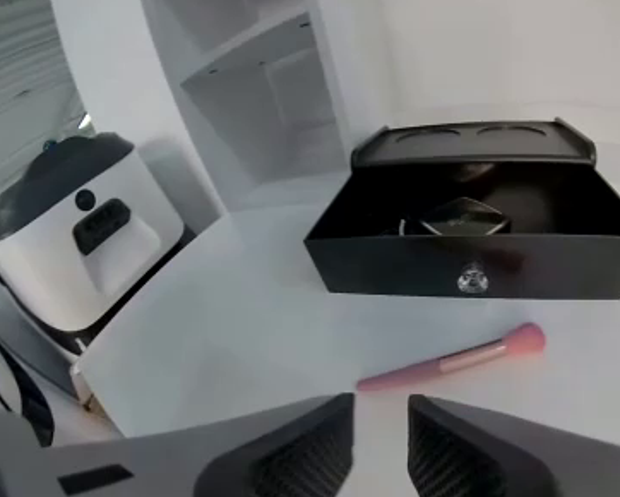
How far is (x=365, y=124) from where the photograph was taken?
340mm

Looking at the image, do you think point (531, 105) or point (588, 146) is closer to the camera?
point (588, 146)

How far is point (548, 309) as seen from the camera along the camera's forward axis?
0.12 metres

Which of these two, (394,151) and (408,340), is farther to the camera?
(394,151)

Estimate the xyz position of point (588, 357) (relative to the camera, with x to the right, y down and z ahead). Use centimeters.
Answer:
(16.0, 6.3, 8.8)

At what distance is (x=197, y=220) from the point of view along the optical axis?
1078mm

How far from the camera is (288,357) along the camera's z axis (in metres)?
0.18

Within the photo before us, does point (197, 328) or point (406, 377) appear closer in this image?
point (406, 377)

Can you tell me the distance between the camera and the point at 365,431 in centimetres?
12.1

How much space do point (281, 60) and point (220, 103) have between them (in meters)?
0.18

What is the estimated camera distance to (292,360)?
0.18 m

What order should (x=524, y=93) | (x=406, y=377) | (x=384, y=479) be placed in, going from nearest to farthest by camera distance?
(x=384, y=479)
(x=406, y=377)
(x=524, y=93)

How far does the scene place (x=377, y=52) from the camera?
373 millimetres

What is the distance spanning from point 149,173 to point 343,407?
0.93 m

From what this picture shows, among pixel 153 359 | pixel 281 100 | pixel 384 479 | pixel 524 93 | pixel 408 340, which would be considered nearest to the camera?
pixel 384 479

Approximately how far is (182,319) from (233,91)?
42.7 centimetres

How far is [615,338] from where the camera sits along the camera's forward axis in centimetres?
8.4

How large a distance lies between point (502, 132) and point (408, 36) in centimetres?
28.5

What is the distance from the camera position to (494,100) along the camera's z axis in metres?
0.35

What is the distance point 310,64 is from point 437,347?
57.2 cm

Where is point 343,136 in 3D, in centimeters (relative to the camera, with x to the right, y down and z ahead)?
(3.7, -14.2, 31.6)

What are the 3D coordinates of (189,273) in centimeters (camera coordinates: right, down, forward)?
(-17.2, 3.2, 36.7)

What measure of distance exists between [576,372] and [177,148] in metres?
1.10
